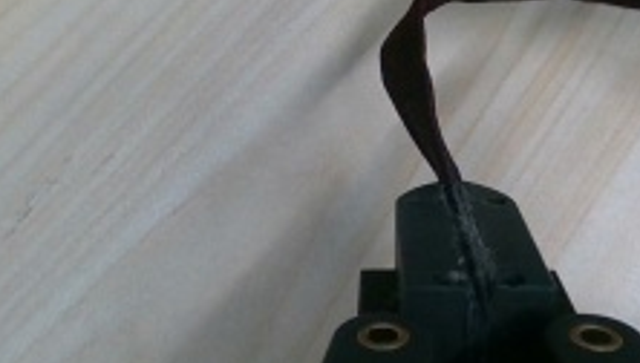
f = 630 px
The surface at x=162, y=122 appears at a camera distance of 5.6 in.
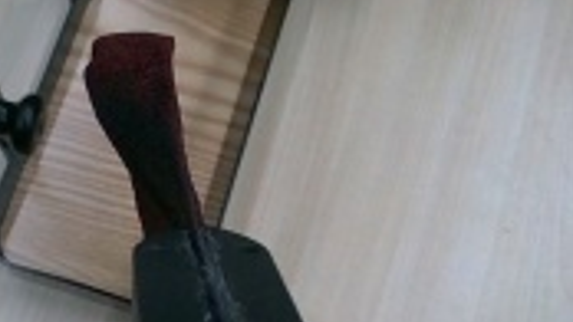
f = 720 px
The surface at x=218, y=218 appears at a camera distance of 12.9 in.
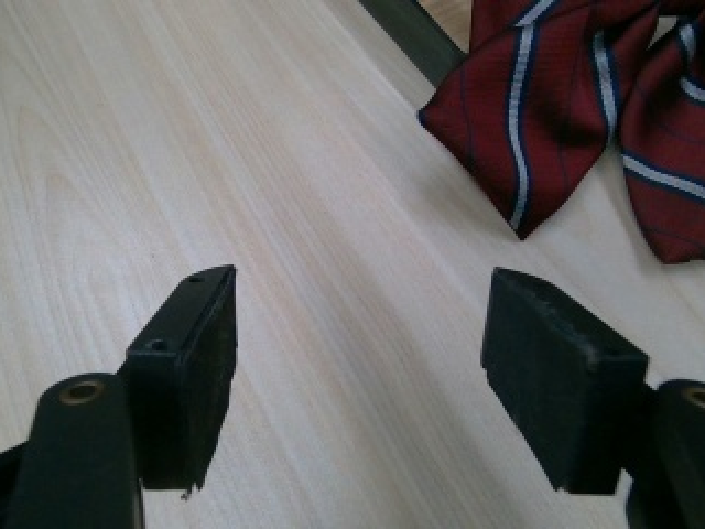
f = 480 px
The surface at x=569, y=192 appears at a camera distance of 6.9 in.
